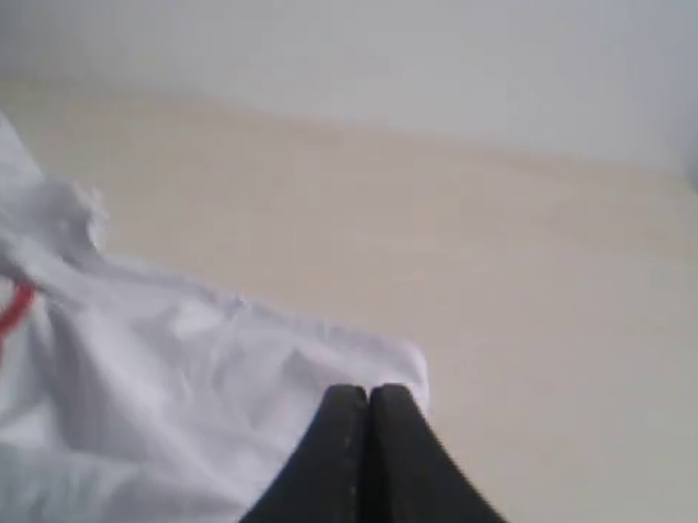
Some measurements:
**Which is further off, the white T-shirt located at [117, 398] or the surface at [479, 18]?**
surface at [479, 18]

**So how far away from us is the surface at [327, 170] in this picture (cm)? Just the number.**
59.2

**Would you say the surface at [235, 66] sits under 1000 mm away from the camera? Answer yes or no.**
Yes.

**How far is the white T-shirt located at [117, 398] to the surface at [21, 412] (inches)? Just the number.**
1.8

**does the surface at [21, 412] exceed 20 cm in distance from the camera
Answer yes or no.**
Yes.

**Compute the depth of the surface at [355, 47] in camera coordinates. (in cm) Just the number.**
60.9

